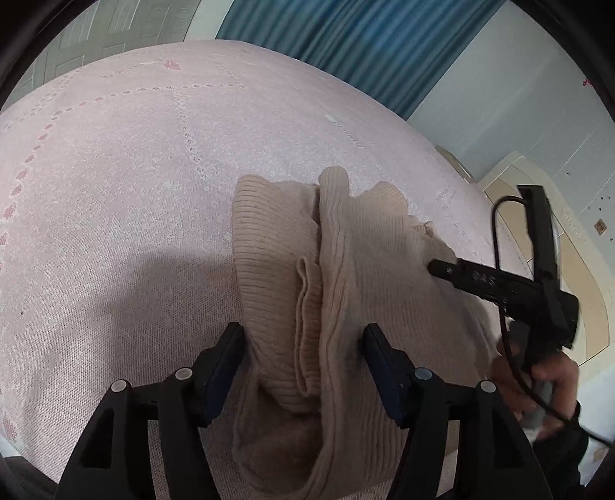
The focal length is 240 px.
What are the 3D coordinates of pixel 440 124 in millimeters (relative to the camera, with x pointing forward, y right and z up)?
(1703, 1317, 1386)

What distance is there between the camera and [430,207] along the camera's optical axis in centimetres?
39.0

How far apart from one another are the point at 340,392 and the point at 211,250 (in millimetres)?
110

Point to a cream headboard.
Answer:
(577,239)

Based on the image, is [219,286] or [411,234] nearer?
[219,286]

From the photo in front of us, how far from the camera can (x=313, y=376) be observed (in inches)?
4.15

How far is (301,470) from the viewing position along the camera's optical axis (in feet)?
0.282

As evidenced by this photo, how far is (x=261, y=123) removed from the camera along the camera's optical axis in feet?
0.898

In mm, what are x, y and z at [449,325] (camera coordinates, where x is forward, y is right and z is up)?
(201, 146, -58)

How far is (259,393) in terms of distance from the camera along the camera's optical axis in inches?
4.08

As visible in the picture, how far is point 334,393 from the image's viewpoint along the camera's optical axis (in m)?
0.095

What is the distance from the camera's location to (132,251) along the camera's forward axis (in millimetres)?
115

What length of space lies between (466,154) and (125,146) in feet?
9.008

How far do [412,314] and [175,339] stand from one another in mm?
172

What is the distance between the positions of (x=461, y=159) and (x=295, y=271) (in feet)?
8.776

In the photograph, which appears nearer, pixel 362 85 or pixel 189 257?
pixel 189 257

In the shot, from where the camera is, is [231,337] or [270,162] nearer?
[231,337]

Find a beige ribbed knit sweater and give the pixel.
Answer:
(346,269)

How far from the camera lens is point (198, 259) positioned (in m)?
0.134
